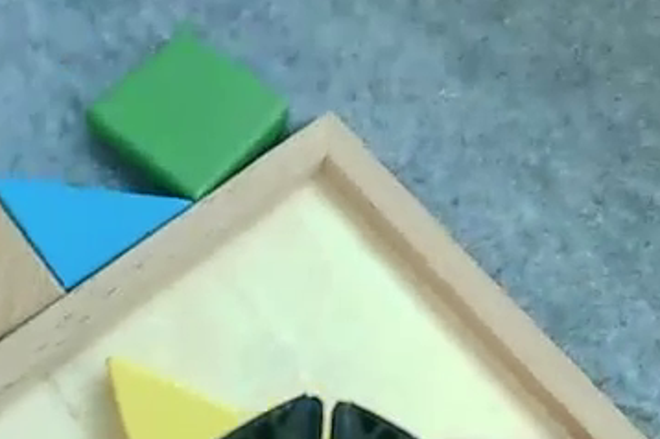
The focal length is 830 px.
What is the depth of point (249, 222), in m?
0.19
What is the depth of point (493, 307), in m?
0.19
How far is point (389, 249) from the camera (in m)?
0.20
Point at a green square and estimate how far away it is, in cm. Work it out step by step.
Pixel: (190, 115)
Opposite edges: (139, 67), (240, 167)
Size in the image = √((240 - 139)² + (167 - 67)²) = 142 px
Real size ≈ 3.5 cm
Distance = focal length × real size / size in the image = 830 × 3.5 / 142 = 20.5 cm
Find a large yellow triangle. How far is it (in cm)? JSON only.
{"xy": [168, 421], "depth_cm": 17.0}
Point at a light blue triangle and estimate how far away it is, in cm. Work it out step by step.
Pixel: (80, 227)
Opposite edges: (75, 284), (88, 189)
Size in the image = √((88 - 75)² + (284 - 189)²) = 96 px
Real size ≈ 2.2 cm
Distance = focal length × real size / size in the image = 830 × 2.2 / 96 = 19.0 cm
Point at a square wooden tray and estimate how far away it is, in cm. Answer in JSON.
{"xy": [308, 277], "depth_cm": 19.4}
